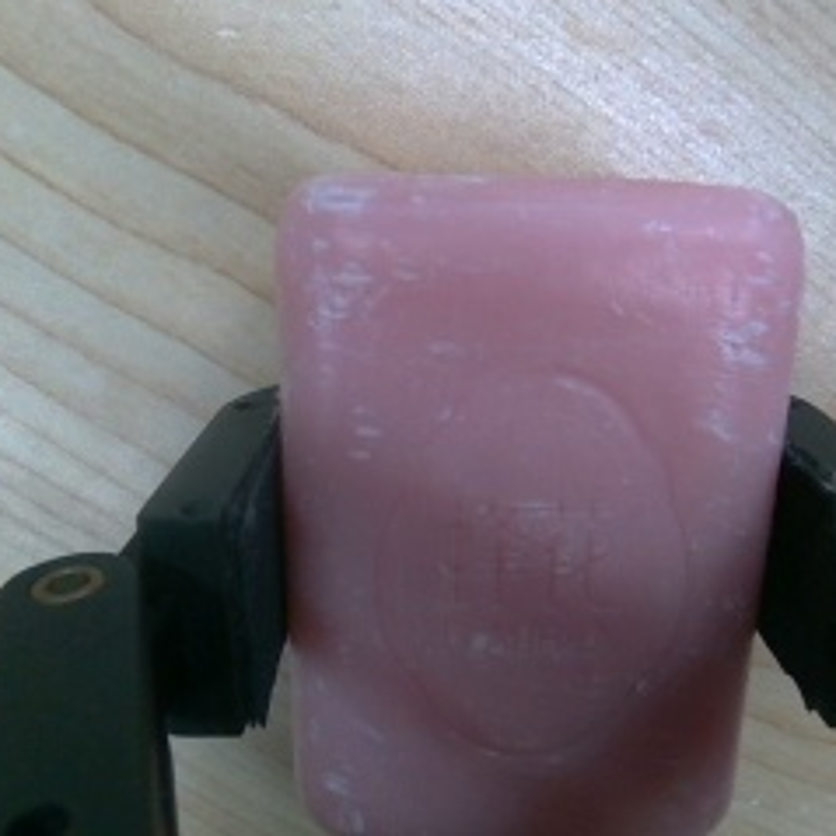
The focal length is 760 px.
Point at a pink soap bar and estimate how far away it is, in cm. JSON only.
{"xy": [536, 323], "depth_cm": 6.8}
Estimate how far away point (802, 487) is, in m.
0.077
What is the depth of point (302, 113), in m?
0.092
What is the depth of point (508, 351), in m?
0.069
